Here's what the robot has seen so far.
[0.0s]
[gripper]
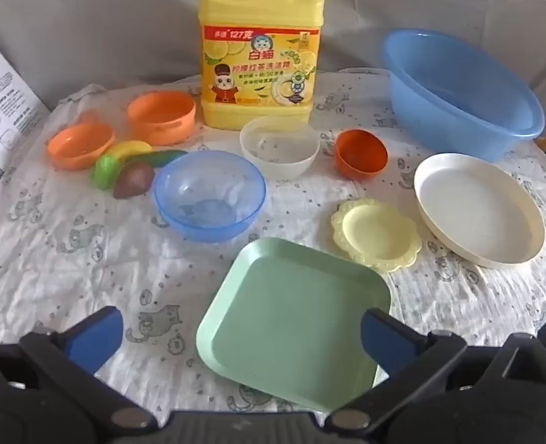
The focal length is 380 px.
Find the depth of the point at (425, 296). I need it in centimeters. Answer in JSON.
{"value_cm": 33.1}
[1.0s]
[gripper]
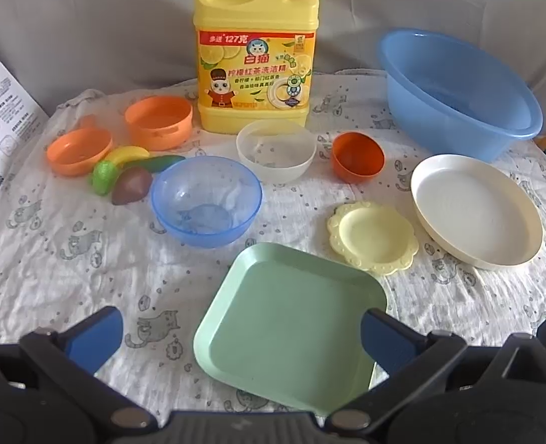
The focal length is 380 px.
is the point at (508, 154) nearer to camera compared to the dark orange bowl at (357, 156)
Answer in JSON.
{"value": false}
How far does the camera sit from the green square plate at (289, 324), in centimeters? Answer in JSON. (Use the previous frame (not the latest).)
{"value_cm": 30.1}
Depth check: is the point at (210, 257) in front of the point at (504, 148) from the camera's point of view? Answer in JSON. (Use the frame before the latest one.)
{"value": true}
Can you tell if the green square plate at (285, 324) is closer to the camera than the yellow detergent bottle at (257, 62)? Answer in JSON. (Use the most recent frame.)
{"value": true}
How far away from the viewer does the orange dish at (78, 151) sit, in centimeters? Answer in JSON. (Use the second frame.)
{"value_cm": 44.6}
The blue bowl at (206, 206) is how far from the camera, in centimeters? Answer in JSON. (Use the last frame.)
{"value_cm": 39.4}
